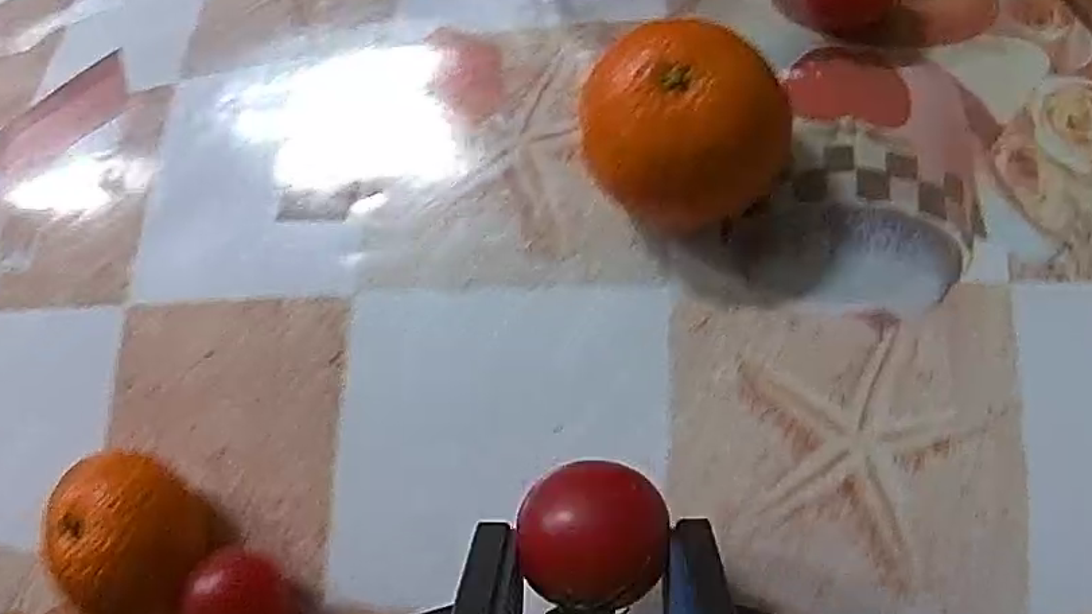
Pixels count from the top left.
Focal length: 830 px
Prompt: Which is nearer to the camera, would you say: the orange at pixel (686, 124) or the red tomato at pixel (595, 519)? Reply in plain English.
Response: In the depth comparison of the orange at pixel (686, 124) and the red tomato at pixel (595, 519), the closer one is the red tomato.

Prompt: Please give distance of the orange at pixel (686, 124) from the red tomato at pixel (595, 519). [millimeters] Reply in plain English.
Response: In the real scene, the orange at pixel (686, 124) and the red tomato at pixel (595, 519) are separated by 65 millimeters, point to point.

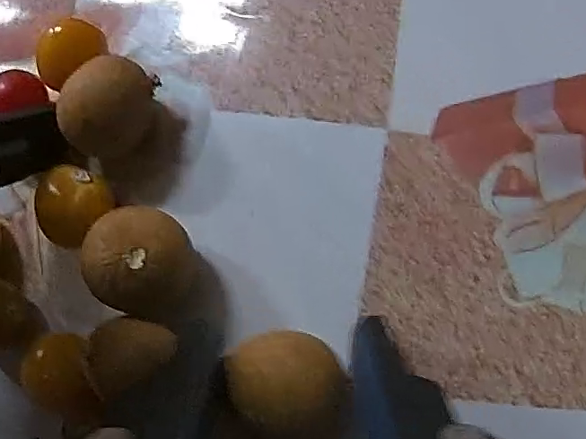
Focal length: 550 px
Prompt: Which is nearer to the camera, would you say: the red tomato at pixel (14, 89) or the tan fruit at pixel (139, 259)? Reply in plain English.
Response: In the depth comparison of the red tomato at pixel (14, 89) and the tan fruit at pixel (139, 259), the closer one is the tan fruit.

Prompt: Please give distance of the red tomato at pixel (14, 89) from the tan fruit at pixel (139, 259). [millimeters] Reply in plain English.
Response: In the real scene, the red tomato at pixel (14, 89) and the tan fruit at pixel (139, 259) are separated by 67 millimeters, point to point.

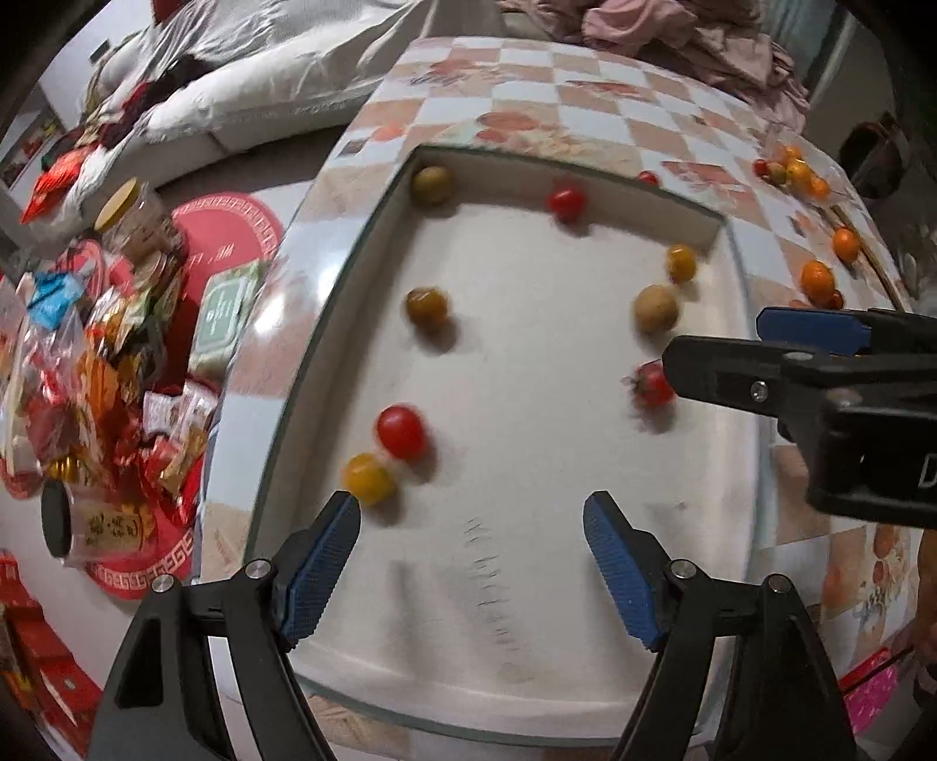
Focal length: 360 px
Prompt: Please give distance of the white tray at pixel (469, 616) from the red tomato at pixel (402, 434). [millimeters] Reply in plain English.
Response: In the real scene, the white tray at pixel (469, 616) and the red tomato at pixel (402, 434) are separated by 84 millimeters, point to point.

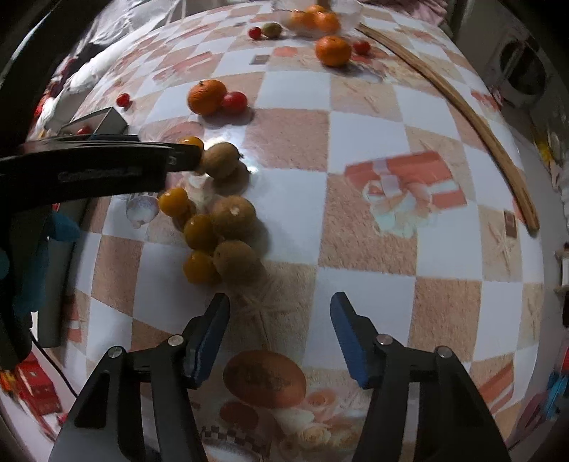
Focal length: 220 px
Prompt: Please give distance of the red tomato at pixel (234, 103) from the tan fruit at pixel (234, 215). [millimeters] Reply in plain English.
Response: In the real scene, the red tomato at pixel (234, 103) and the tan fruit at pixel (234, 215) are separated by 104 millimeters, point to point.

